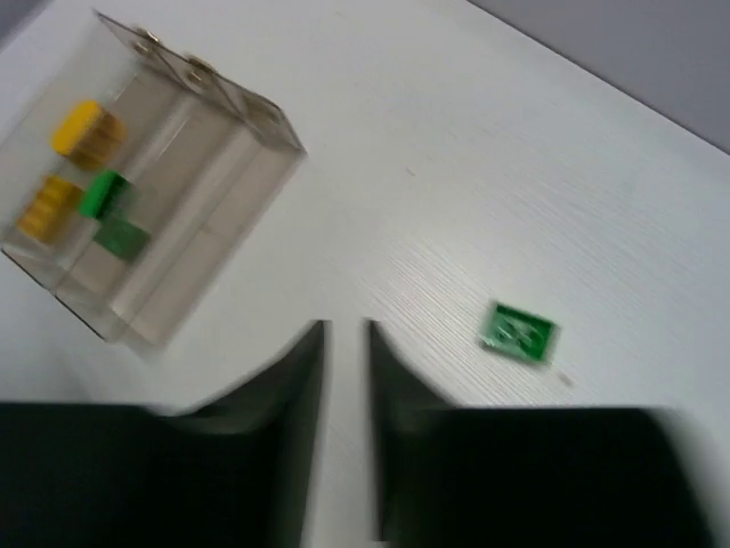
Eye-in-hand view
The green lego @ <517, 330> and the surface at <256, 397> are 277 mm apart.
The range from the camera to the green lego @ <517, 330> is 326 mm.
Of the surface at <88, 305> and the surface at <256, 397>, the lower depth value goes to the surface at <256, 397>.
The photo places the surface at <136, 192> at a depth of 441 mm.
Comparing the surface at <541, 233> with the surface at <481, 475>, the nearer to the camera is the surface at <481, 475>.
